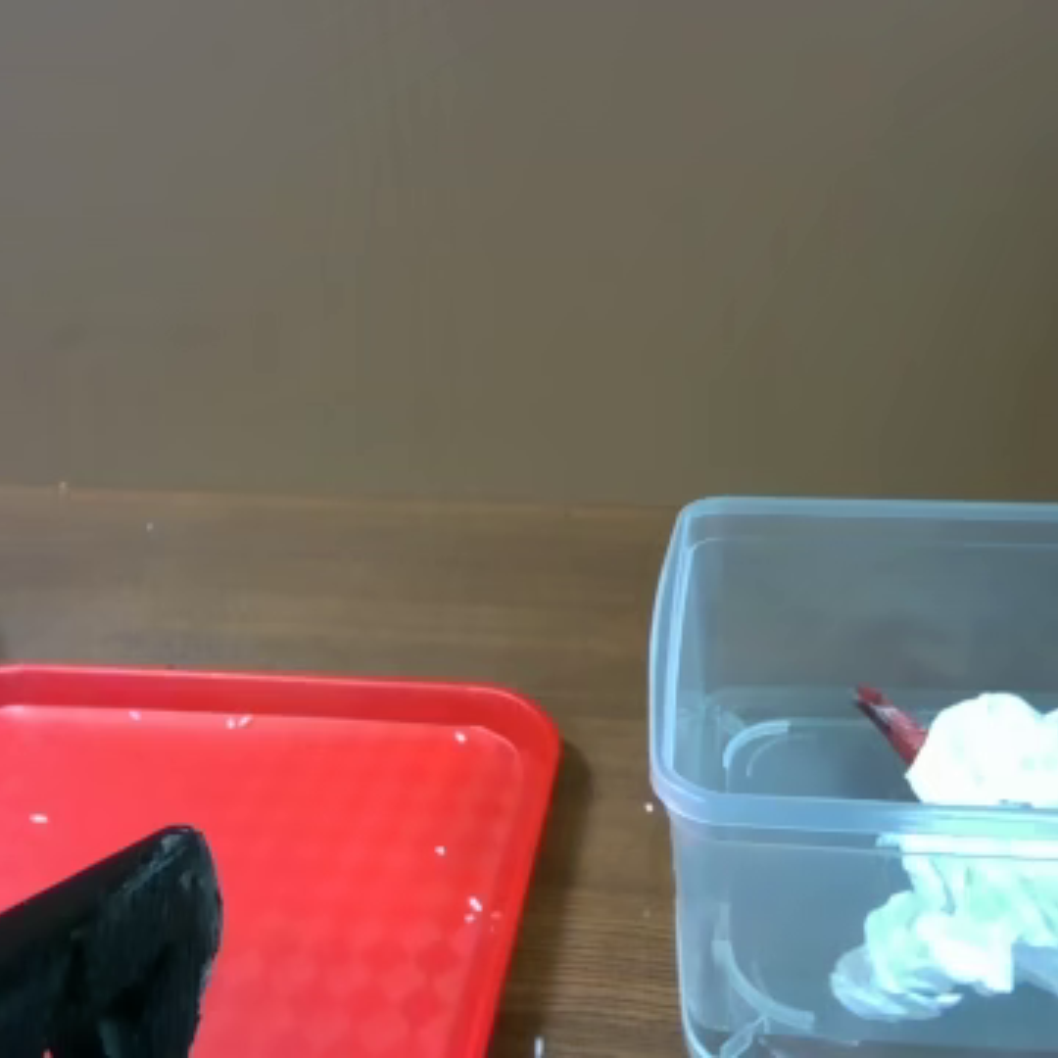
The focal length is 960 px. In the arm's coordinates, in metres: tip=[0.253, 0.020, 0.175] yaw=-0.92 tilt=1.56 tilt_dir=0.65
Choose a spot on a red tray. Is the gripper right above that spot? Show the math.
Red tray: pixel (360, 789)
Spot straight below the gripper: below the picture
Offset right in the picture: about -0.126 m
Offset up in the picture: about 0.229 m
Picture right, in the arm's axes = (cos(yaw), sin(yaw)) = (cos(-0.92), sin(-0.92)) = (0.606, -0.796)
Picture up, in the arm's axes = (-sin(yaw), cos(yaw)) = (0.796, 0.606)
Move = offset right * picture right + offset up * picture up = -0.126 * (0.606, -0.796) + 0.229 * (0.796, 0.606) = (0.106, 0.239) m
Target = tip + move = (0.253, 0.020) + (0.106, 0.239) = (0.359, 0.259) m
Distance to move = sqrt(0.106^2 + 0.239^2) = 0.261 m
Lined up (within 0.02 m)? 0.261 >= 0.02, so no
